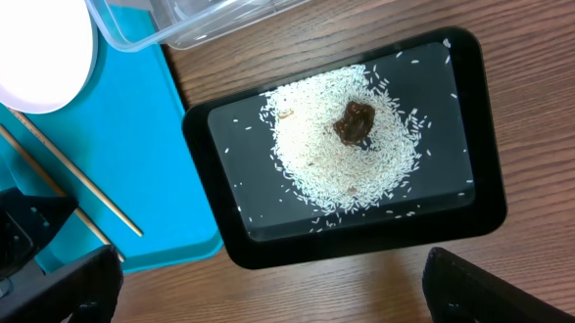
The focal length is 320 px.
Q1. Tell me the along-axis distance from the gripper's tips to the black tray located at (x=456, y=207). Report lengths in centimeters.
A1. Approximately 19.5cm

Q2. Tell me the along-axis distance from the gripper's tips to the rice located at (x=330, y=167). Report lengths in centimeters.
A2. Approximately 22.3cm

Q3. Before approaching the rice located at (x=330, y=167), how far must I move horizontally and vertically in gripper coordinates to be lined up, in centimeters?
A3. 6.1cm right, 8.6cm down

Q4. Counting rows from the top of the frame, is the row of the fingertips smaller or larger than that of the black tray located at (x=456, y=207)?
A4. Larger

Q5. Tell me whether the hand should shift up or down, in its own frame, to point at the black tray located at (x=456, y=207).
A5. Down

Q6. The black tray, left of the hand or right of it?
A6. Right

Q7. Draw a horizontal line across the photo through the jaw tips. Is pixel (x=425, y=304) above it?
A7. No

